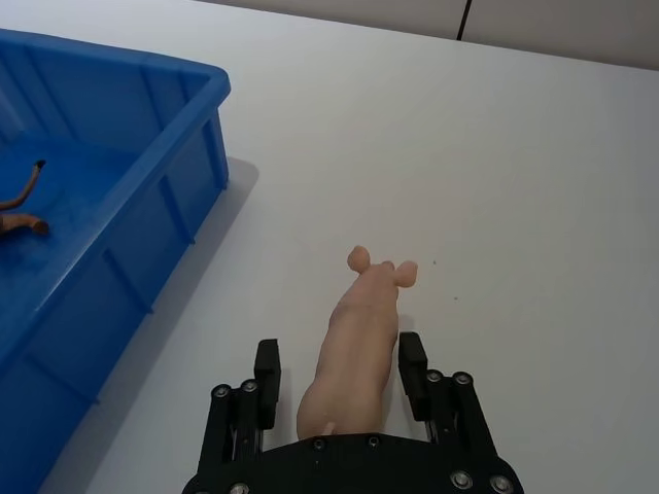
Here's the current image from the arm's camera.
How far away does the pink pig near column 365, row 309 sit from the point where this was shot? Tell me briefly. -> Depth: 16.0 centimetres.
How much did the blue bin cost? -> Can't tell from the photo.
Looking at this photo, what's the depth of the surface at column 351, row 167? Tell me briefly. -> Somewhere near 28.5 centimetres.
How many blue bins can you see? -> There is one blue bin.
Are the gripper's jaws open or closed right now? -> The gripper is open.
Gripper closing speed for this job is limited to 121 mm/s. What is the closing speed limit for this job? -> 121 mm/s
